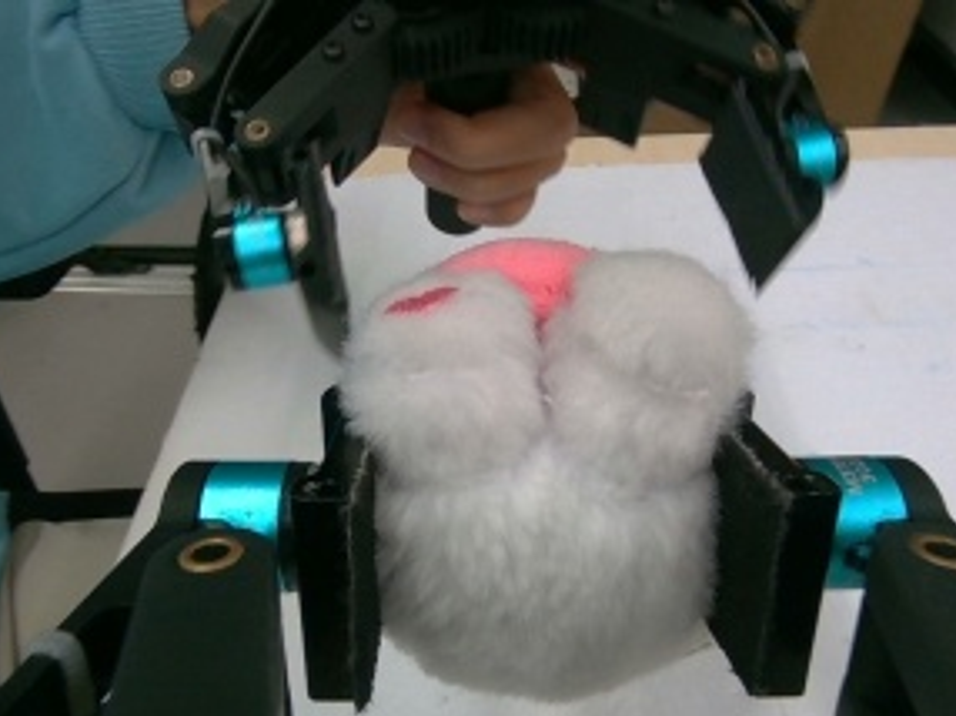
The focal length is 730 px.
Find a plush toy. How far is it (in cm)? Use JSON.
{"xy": [546, 379], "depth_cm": 9.0}
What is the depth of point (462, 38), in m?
0.174
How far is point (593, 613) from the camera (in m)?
0.086
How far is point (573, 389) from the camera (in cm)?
8.7
